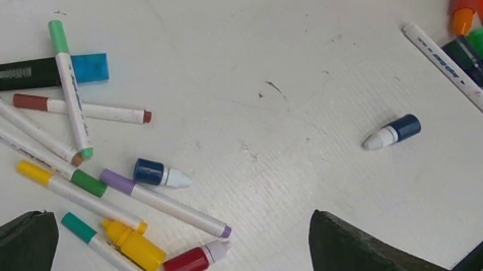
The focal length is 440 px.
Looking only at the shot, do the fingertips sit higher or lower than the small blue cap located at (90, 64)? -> Lower.
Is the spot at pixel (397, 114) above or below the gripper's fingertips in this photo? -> Above.
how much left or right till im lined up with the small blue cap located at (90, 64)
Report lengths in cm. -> Left 8.4 centimeters.
